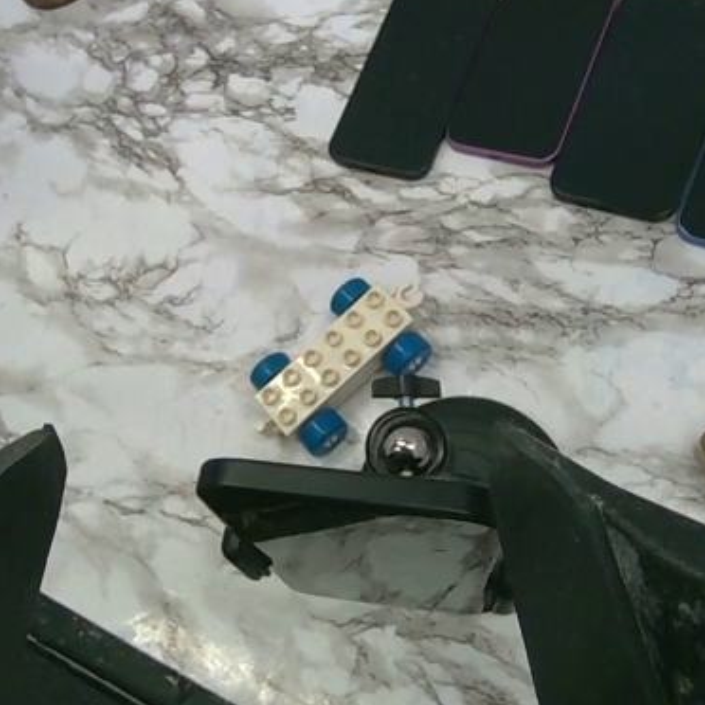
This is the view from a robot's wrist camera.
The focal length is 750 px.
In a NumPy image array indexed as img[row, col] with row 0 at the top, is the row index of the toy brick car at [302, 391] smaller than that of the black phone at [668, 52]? no
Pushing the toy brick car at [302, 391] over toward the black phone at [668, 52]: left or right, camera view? right
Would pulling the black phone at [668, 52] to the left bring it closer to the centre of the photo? yes
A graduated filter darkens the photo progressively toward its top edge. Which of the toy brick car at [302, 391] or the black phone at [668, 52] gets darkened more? the black phone
